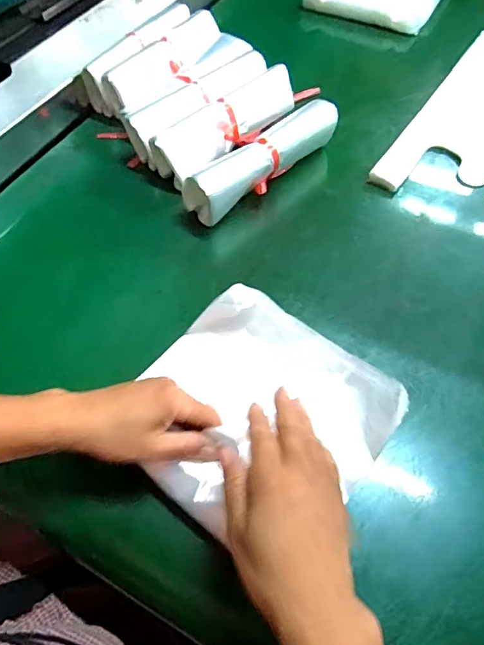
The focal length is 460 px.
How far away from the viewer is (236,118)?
555mm

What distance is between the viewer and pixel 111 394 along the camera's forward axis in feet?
1.099

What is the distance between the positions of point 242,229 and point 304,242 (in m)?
0.072

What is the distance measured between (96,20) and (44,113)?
142 mm

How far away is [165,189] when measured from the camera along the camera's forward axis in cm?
54.9

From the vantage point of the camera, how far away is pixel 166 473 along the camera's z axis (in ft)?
1.142

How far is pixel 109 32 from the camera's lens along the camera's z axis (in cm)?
60.4

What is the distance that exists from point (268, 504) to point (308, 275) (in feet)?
0.878

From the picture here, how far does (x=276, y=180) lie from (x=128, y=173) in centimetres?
18.2

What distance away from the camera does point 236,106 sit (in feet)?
1.834

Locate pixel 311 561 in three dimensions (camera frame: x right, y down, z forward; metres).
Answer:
(0.040, 0.136, 0.257)

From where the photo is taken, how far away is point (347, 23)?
731mm

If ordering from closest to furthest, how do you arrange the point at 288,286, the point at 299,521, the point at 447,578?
1. the point at 299,521
2. the point at 447,578
3. the point at 288,286

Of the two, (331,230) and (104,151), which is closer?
(331,230)

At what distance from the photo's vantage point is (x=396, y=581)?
1.097 ft

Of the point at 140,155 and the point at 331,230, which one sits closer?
the point at 331,230

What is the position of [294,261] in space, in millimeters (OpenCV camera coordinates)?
(56, -65, 488)

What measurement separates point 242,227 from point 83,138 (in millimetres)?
259

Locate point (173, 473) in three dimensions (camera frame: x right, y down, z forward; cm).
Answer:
(-5.2, 11.6, 34.8)

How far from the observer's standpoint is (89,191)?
21.95 inches

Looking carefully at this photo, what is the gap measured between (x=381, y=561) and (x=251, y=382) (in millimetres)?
176

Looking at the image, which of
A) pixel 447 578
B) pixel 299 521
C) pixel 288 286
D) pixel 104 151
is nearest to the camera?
pixel 299 521
